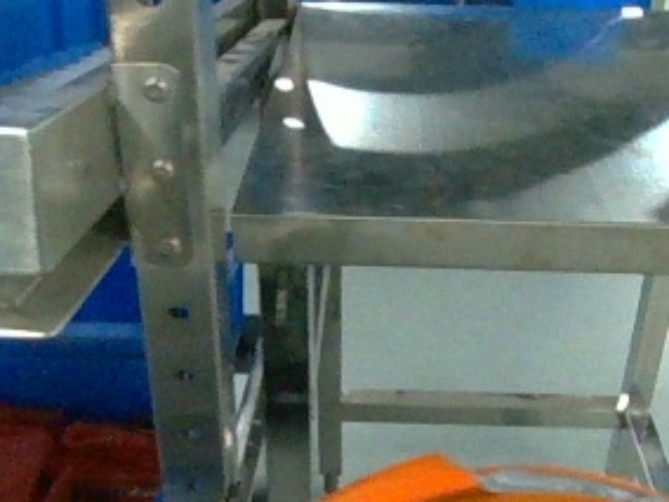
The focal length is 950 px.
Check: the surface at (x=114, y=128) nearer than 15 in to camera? No
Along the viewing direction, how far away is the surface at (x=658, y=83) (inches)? 36.9 in
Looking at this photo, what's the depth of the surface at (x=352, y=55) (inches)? 40.0 in
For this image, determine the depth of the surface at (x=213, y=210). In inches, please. 23.1 in
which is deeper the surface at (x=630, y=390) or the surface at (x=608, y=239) The surface at (x=630, y=390)
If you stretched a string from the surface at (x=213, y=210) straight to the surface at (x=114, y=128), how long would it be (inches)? 3.1 in
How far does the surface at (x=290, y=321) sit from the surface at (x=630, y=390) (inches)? 34.2 in
